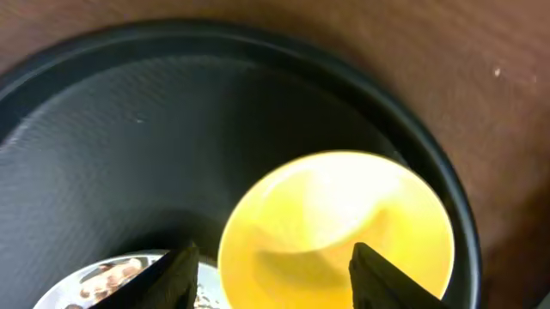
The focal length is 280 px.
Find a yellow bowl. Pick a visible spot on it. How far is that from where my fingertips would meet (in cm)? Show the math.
Where the fingertips would meet: pixel (271, 255), depth ≈ 9.5 cm
Yellow bowl: pixel (344, 224), depth ≈ 18.3 cm
Forward = object depth − fingertip depth = 18.3 − 9.5 = 8.8 cm
Right of the fingertips ≈ 4.7 cm
Down from the fingertips ≈ 1.2 cm
Total distance = √(forward² + right² + down²) = √(8.8² + 4.7² + 1.2²) = 10.0 cm
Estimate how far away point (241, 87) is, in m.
0.17
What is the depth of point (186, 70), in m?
0.17
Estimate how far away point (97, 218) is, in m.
0.19
